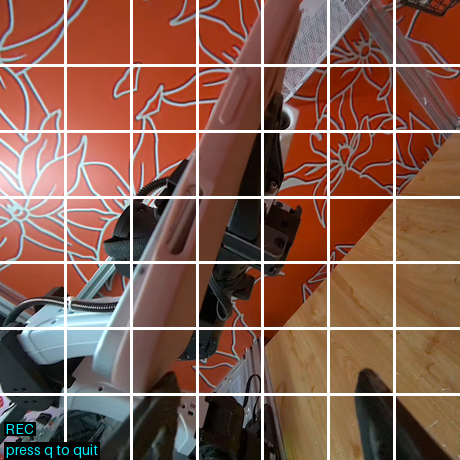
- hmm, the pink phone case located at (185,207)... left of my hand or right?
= left
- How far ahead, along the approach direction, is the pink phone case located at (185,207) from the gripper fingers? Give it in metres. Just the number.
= 0.016
